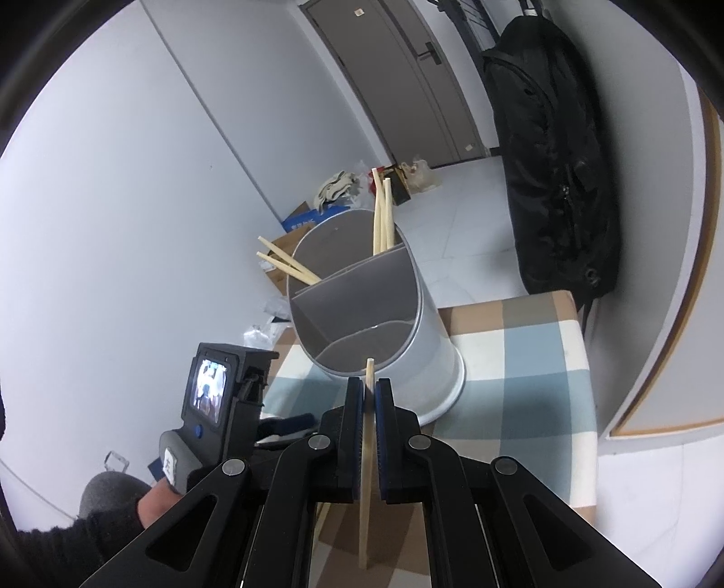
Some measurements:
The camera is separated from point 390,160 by 229.1 centimeters.
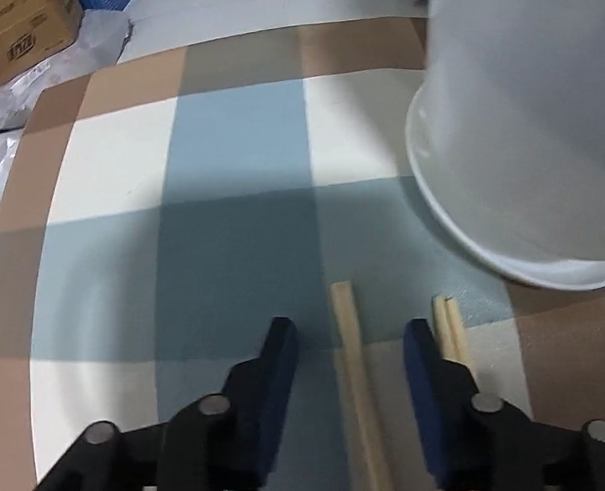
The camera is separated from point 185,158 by 16.3 centimeters.
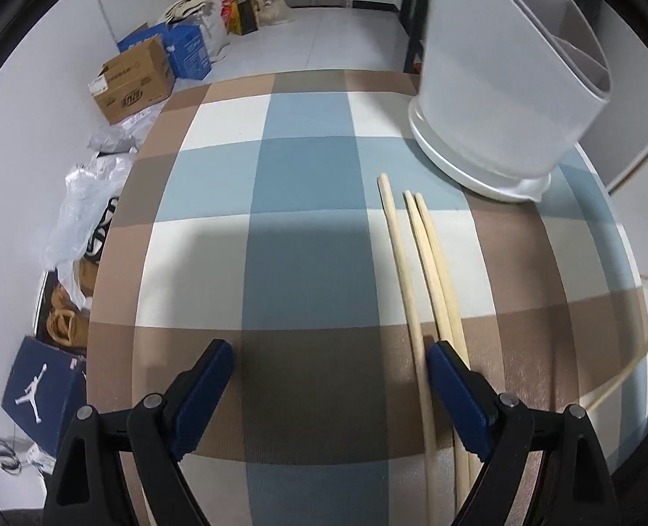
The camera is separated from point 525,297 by 12.3 centimeters.
